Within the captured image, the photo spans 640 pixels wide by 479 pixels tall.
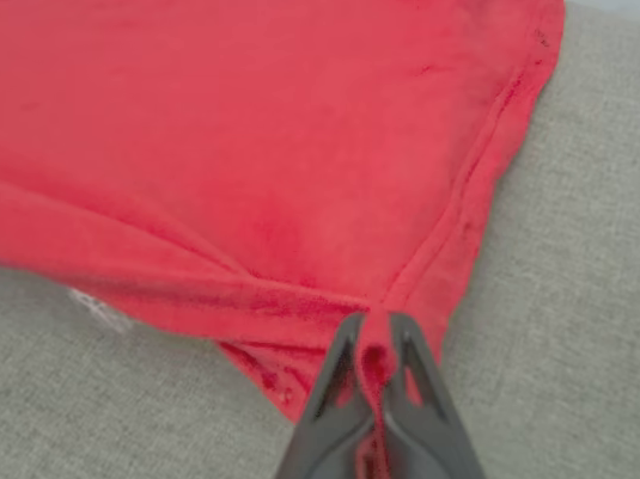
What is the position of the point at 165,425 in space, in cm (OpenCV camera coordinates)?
(-4.4, 5.4, 16.9)

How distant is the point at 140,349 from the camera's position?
18.3 cm

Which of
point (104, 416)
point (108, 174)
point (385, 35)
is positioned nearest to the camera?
point (104, 416)

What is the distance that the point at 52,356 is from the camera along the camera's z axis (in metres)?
0.18

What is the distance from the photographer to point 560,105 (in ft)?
0.83

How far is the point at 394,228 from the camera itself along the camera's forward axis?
0.20m

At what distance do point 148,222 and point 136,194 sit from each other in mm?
15

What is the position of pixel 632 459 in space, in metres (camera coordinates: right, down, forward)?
(0.091, 0.064, 0.158)

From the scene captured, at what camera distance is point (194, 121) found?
23.4 cm

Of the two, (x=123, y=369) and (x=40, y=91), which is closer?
(x=123, y=369)

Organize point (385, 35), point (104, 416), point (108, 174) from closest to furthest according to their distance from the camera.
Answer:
point (104, 416), point (108, 174), point (385, 35)

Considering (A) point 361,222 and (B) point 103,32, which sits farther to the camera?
(B) point 103,32

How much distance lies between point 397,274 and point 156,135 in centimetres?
10.7

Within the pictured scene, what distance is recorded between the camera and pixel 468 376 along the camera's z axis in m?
0.17

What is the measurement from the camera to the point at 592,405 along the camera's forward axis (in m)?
0.17

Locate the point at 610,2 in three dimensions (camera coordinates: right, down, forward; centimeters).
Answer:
(23.0, -18.8, 46.1)

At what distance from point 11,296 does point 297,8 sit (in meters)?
0.18

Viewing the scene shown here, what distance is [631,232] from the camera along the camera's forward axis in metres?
0.21

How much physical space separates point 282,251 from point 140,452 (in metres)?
0.07

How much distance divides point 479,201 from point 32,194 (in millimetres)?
155

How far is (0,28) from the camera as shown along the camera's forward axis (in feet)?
0.91

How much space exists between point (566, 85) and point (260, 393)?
0.639 ft
